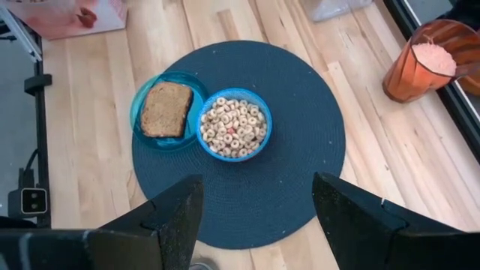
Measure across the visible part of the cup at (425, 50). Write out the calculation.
True size: about 8.7 cm
Edges: (416, 30), (442, 86)
Size in the image = sqrt((442 - 416)^2 + (86 - 30)^2) = 62 px
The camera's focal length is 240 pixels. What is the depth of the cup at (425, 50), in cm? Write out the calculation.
Distance from the camera = focal length * true size / size in the image = 240 * 8.7 / 62 = 33.7 cm
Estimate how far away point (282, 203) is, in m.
0.396
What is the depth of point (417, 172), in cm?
39.2
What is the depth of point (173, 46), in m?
0.504
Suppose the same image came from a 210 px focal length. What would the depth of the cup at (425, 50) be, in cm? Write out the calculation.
Distance from the camera = focal length * true size / size in the image = 210 * 8.7 / 62 = 29.5 cm
